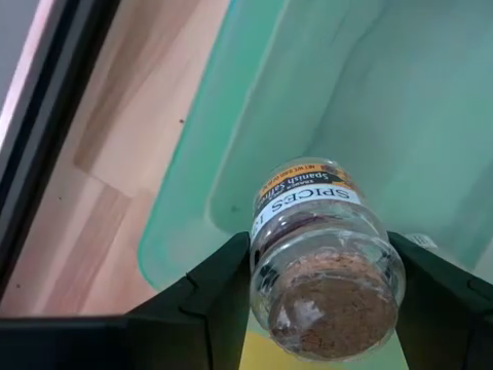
1. With scissors working up from the picture's bottom, which of the spice jar at pixel <328, 267> or the white label at pixel <318, 191> do they reach first?
the spice jar
2. In a NumPy image array indexed as img[row, col] with row 0 at the top, is the row index of the white label at pixel <318, 191> smaller than that of the spice jar at pixel <328, 267>?
yes
3. If every pixel's y were replaced by height minus y, which side would the spice jar at pixel <328, 267> land on, left or right?
right
